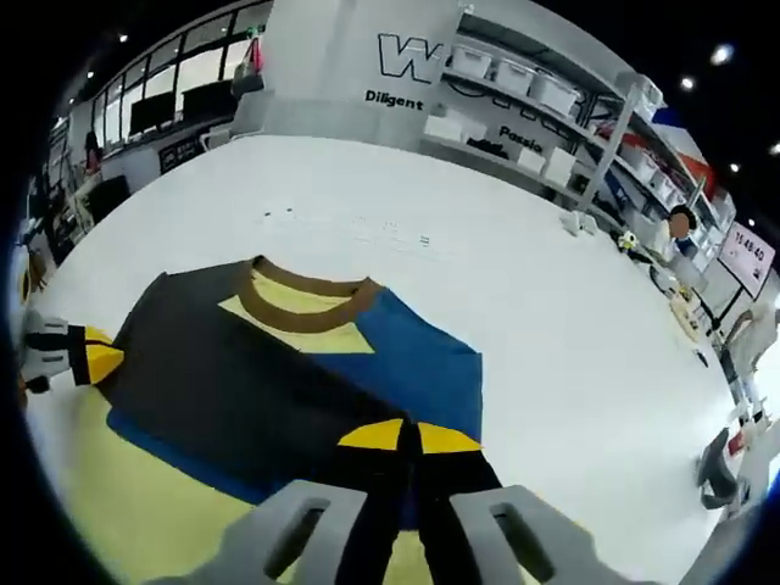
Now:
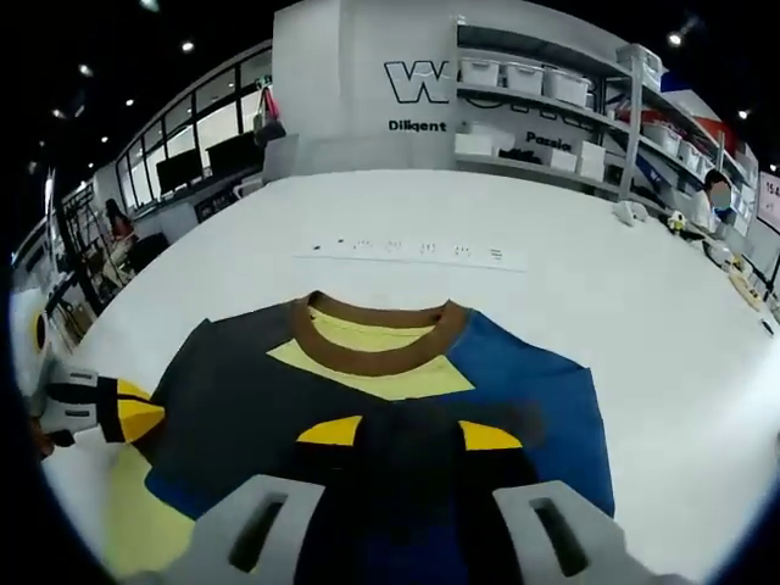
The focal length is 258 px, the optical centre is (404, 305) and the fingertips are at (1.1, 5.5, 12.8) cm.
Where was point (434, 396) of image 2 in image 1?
[339, 354]
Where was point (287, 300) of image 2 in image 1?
[235, 261]
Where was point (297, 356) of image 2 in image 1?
[238, 309]
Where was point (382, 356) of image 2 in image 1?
[304, 317]
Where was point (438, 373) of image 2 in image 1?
[346, 336]
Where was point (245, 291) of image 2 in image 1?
[199, 248]
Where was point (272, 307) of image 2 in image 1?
[222, 266]
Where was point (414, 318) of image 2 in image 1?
[336, 289]
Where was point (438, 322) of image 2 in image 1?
[354, 294]
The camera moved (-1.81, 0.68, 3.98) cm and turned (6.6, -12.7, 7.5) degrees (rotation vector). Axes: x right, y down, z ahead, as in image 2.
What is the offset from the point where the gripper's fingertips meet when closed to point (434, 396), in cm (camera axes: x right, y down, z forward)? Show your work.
Match in image 1: (339, 354)
Lens distortion: too large to triangulate
Estimated depth ≈ 15.1 cm
Right of the camera ≈ 1.8 cm
Down from the camera ≈ 5.6 cm
Offset = (right, down, depth) − fingertips = (1.8, 5.6, 15.1) − (1.1, 5.5, 12.8) = (0.7, 0.1, 2.3) cm
If I closed now, would that point be between the fingertips? no
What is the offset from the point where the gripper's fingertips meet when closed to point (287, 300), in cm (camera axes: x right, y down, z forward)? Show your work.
Match in image 1: (235, 261)
Lens distortion: too large to triangulate
Estimated depth ≈ 23.6 cm
Right of the camera ≈ -11.6 cm
Down from the camera ≈ -0.5 cm
Offset = (right, down, depth) − fingertips = (-11.6, -0.5, 23.6) − (1.1, 5.5, 12.8) = (-12.7, -6.0, 10.8) cm
If I closed now, would that point be between the fingertips? no
